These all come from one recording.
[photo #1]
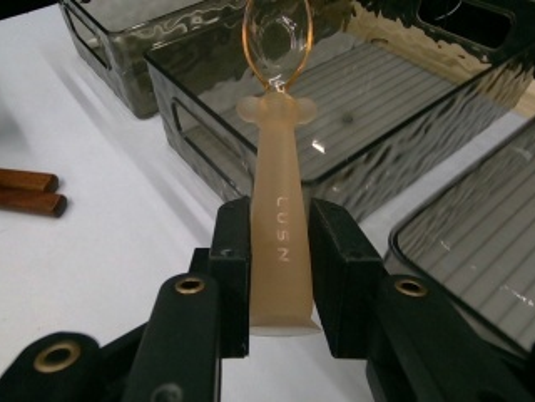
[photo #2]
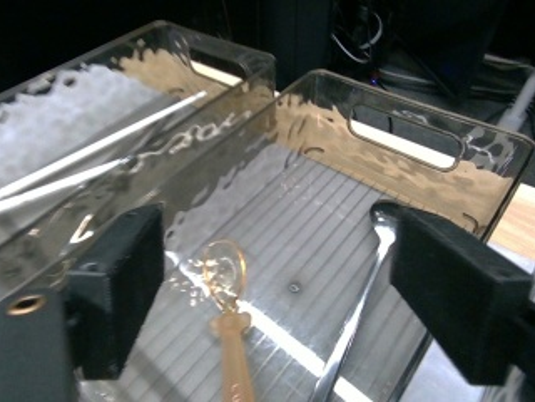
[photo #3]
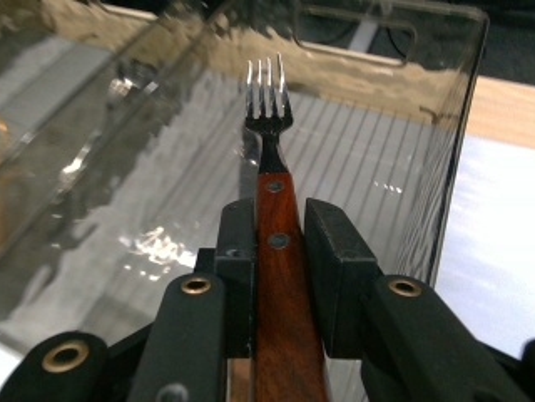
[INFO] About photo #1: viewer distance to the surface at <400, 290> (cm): 7
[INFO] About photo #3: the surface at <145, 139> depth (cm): 20
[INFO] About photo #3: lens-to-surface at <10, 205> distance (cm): 17
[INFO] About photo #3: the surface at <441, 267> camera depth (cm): 21
